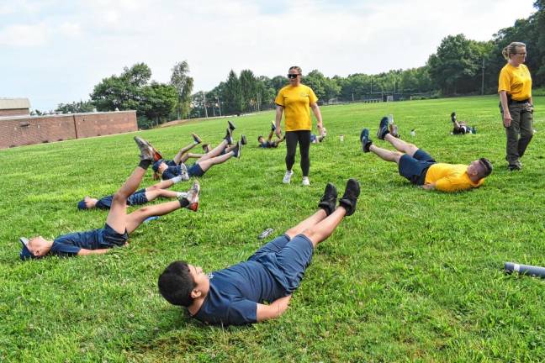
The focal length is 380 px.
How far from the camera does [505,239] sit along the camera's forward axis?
4.41m

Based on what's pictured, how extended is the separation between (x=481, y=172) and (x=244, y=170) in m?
5.67

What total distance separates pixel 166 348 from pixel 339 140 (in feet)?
40.5

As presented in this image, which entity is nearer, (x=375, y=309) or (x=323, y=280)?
(x=375, y=309)

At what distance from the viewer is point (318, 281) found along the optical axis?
12.8 feet

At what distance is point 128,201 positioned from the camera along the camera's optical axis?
23.3 feet

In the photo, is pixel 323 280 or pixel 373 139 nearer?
pixel 323 280

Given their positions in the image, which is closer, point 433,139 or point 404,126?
point 433,139

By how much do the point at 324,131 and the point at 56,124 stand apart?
161ft

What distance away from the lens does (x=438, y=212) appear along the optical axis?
217 inches

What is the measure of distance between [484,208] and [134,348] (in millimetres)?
4950

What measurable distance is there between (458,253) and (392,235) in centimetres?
85

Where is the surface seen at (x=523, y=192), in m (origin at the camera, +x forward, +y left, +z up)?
(6.06, -4.02, -0.18)

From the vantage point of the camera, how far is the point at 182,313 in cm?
357

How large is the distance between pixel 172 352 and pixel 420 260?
2.68m

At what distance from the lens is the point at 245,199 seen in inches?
285

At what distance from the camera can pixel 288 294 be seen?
3.57 m

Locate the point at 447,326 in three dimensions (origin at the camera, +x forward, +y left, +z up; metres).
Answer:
(2.98, -1.38, -1.14)

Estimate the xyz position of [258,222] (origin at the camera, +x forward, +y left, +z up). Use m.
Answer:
(5.77, 0.21, -0.62)

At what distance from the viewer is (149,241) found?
5477mm

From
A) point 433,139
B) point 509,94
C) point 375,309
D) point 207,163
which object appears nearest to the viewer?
point 375,309

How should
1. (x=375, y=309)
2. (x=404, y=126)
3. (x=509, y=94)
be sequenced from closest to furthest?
(x=375, y=309) → (x=509, y=94) → (x=404, y=126)

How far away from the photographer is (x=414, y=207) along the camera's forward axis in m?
5.80
